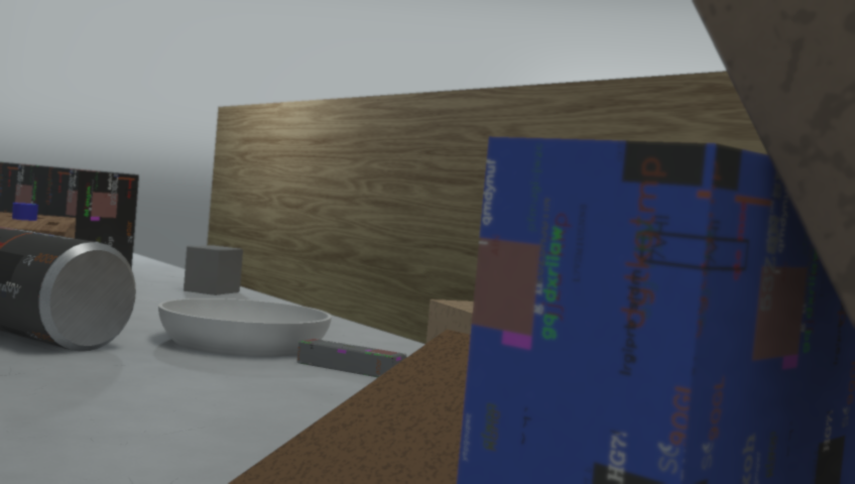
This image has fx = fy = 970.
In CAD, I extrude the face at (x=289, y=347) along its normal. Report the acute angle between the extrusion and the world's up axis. 53°
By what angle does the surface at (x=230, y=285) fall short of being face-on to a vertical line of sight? 90°
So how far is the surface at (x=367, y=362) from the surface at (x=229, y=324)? 91mm
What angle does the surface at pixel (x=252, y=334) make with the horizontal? 72°
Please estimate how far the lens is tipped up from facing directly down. 87°
